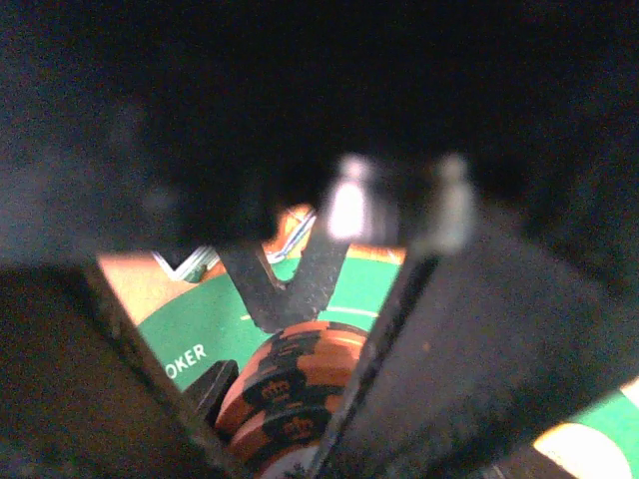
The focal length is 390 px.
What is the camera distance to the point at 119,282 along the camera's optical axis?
0.334 meters

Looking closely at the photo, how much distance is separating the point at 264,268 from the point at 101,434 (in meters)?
0.069

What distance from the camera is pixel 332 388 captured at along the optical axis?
0.064 metres

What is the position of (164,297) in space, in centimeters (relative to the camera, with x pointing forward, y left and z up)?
(31.8, 12.4, -4.7)

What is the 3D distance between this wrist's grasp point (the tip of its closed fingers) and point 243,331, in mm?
207

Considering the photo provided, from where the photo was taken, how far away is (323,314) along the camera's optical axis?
276mm

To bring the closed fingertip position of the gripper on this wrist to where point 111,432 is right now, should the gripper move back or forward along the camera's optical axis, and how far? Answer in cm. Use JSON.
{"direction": "back", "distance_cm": 5.2}

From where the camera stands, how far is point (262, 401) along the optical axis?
2.55 inches

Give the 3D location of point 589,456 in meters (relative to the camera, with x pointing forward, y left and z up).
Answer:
(0.216, -0.152, -0.120)

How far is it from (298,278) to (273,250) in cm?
18.3

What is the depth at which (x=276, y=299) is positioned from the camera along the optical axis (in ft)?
0.363

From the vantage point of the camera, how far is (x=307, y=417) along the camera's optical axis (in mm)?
60

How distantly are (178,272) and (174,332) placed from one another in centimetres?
5.7

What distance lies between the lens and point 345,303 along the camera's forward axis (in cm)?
27.4

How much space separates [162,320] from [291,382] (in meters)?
0.278

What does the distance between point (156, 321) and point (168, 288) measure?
28 mm

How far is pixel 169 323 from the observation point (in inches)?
12.20

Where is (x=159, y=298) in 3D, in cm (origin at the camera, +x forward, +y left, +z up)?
(31.9, 12.9, -4.8)

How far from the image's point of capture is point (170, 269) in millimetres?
282

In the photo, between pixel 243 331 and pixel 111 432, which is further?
pixel 243 331
